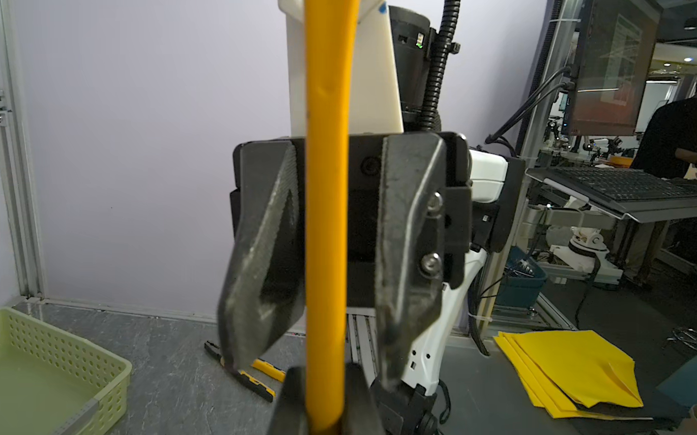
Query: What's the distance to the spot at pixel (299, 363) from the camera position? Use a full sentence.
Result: Looking through the camera, the spot at pixel (299, 363) is about 676 mm away.
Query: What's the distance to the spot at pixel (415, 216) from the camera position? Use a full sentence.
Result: The scene depth at the spot at pixel (415, 216) is 89 mm.
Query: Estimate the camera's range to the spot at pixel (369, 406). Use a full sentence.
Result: The camera is separated from the spot at pixel (369, 406) by 75 mm.
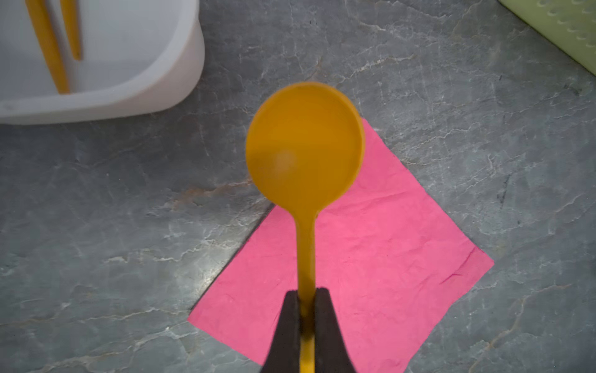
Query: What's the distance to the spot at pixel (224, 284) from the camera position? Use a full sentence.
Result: Looking through the camera, the spot at pixel (224, 284) is about 166 mm away.
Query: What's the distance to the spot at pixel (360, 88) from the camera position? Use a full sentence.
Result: The scene depth at the spot at pixel (360, 88) is 179 mm.
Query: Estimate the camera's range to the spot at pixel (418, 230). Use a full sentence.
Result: The camera is separated from the spot at pixel (418, 230) by 199 mm.
